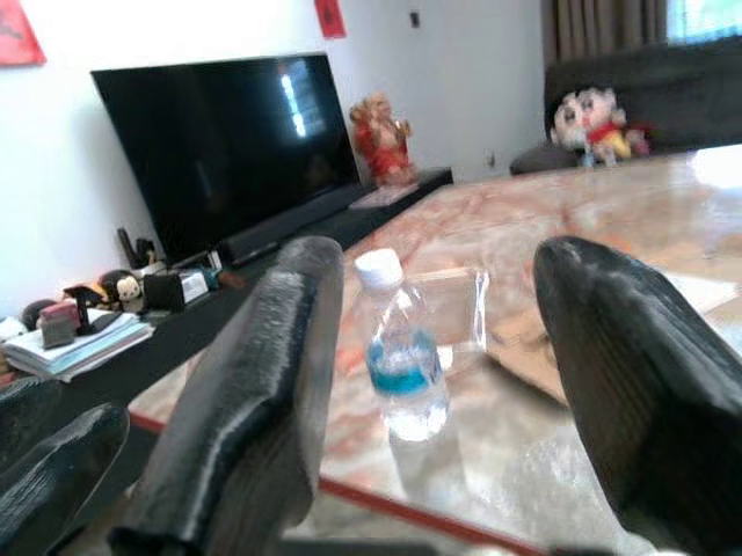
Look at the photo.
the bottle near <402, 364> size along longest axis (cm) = 13.5
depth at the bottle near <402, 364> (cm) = 30.1
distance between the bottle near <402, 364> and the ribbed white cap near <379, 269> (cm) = 6.4
